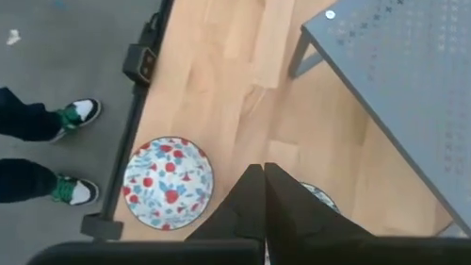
Q1. Looking at the image, does the red-patterned mini bowl seen at (168,175) sit to the right of the end effector? Yes or no?
A1. no

Q2. Let me know the depth of the red-patterned mini bowl seen at (168,175). Report lengths in inches. Tell me briefly.
A2. Maybe 17.2 in.

